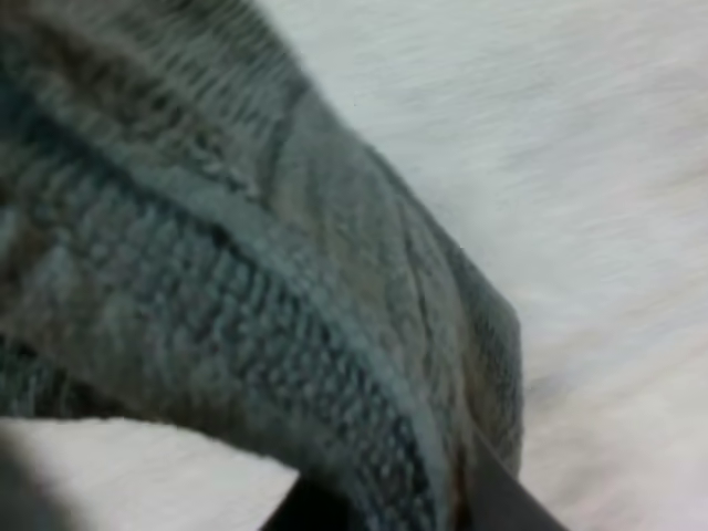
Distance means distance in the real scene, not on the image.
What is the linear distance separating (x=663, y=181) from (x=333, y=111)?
0.141 m

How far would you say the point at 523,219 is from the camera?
268mm

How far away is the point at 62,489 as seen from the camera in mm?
237

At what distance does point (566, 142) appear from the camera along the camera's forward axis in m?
0.267

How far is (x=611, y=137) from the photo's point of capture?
0.892 feet

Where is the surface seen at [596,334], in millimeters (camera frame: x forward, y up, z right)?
(283, -24, 95)

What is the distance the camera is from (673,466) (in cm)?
30.1

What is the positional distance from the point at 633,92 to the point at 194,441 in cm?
21.8

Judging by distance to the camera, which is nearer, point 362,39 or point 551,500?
point 362,39

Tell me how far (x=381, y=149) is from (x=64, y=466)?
0.159 m

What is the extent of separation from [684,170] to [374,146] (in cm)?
13.3

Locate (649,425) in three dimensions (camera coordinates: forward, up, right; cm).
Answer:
(29.5, -6.4, 12.2)

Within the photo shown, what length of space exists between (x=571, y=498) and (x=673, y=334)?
3.26 inches

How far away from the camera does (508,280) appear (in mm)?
270

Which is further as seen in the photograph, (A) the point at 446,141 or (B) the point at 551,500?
(B) the point at 551,500

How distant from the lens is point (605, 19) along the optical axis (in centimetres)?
26.4

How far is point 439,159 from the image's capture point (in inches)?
10.08

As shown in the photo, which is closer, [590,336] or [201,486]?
[201,486]

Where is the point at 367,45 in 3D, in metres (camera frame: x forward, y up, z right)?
(0.243, 0.083, 0.000)

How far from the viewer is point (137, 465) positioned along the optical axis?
0.801ft

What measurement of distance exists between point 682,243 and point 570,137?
6.9 cm
